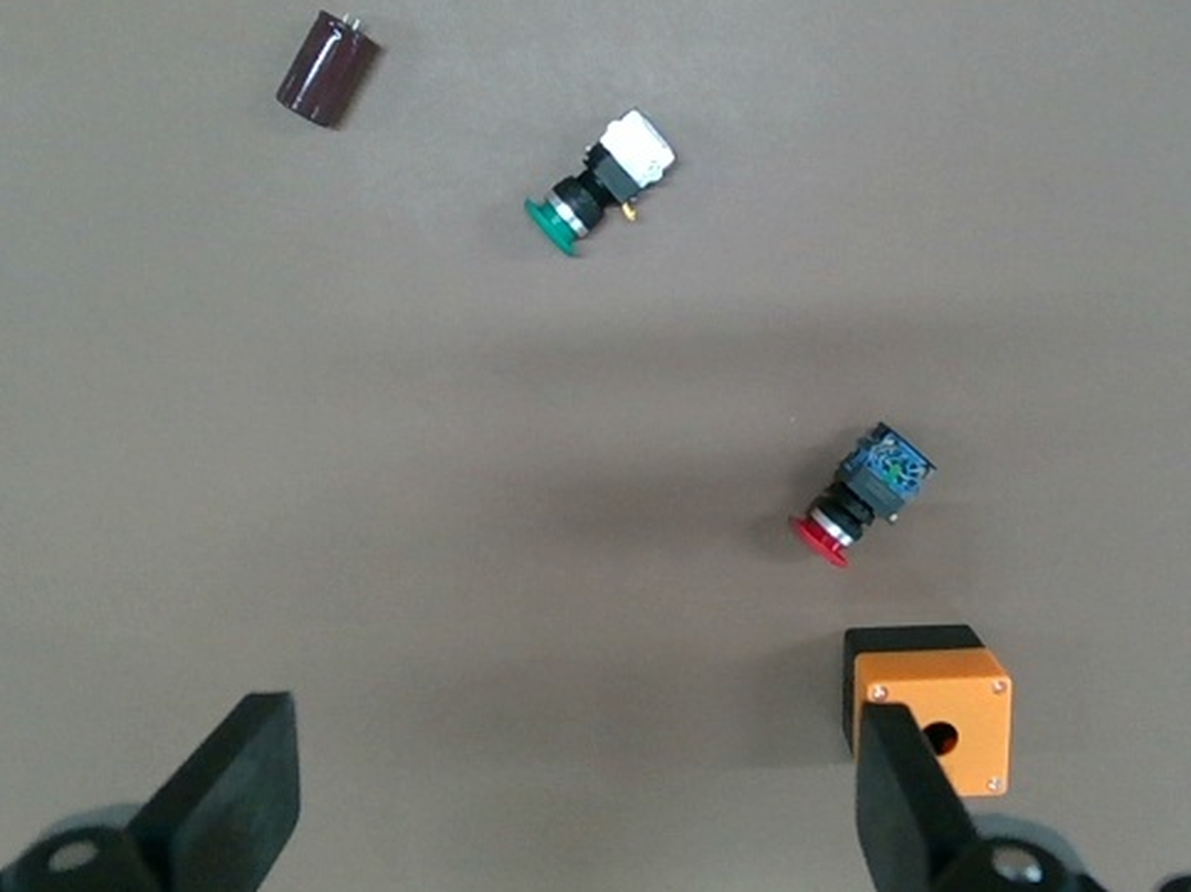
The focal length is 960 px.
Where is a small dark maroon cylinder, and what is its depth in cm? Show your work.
Pixel: (332, 60)
Edge pixels: (302, 114), (354, 24)
Apparent span = √((354 − 302)² + (114 − 24)²) = 104 px
Real span ≈ 5.2 cm
Depth = focal length × real span / apparent span = 960 × 5.2 / 104 = 48.0 cm
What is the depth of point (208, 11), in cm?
49.6
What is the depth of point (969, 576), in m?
0.561
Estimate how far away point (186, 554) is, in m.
0.557
